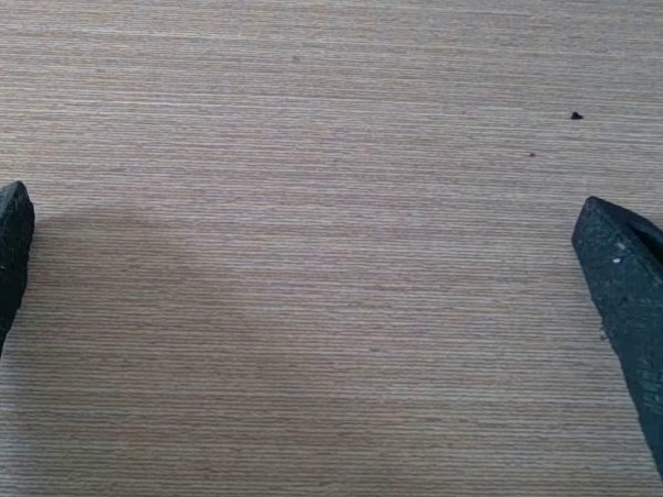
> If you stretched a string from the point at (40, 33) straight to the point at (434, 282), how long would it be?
4.0 inches
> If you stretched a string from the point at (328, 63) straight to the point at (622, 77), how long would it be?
2.6 inches
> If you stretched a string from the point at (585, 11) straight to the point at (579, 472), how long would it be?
4.3 inches
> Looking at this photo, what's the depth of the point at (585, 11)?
6.9 inches
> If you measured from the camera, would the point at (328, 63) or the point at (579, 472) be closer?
the point at (579, 472)
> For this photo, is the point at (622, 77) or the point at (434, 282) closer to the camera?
the point at (434, 282)
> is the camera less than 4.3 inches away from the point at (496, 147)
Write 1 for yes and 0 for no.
0
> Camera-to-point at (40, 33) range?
6.0 inches
